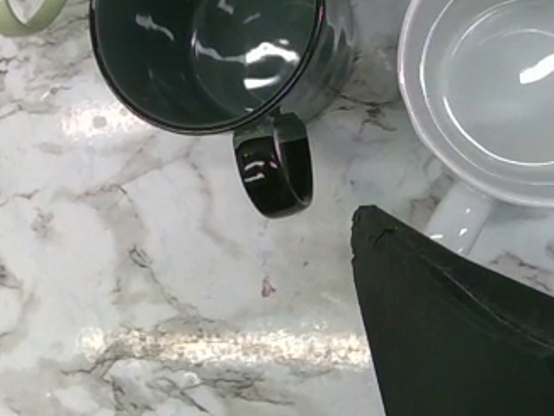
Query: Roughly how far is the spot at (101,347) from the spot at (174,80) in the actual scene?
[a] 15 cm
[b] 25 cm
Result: [a]
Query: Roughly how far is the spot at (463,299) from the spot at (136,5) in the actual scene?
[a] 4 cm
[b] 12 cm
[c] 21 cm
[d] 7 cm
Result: [c]
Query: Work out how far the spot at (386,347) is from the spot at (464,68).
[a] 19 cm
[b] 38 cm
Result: [a]
